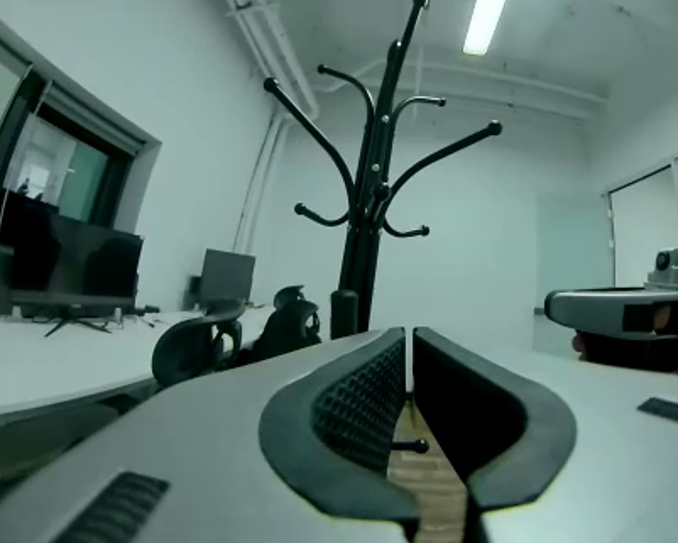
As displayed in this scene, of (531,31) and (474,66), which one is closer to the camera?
(531,31)

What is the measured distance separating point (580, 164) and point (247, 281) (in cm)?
406.8

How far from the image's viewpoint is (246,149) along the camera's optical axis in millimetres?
2348

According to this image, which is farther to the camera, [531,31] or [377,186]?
[531,31]

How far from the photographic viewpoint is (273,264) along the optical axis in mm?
2809

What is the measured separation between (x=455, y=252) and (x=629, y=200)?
6.752 feet

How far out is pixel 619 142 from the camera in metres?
1.469

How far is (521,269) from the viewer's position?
228.3 centimetres

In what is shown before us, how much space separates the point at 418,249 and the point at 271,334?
5.285 feet

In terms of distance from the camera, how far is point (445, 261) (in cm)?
245.4

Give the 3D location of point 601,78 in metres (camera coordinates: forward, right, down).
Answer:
(1.356, 2.941, -2.088)

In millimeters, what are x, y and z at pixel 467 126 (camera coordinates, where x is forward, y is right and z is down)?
(2372, 1458, -1672)

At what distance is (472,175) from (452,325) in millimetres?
1647

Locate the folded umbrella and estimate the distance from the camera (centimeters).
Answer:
(347, 312), 33.1 centimeters

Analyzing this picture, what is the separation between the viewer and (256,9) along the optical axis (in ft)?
3.946

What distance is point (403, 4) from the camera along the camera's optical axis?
4.922 ft

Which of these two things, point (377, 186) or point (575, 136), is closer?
point (377, 186)

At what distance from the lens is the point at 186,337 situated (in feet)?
1.874
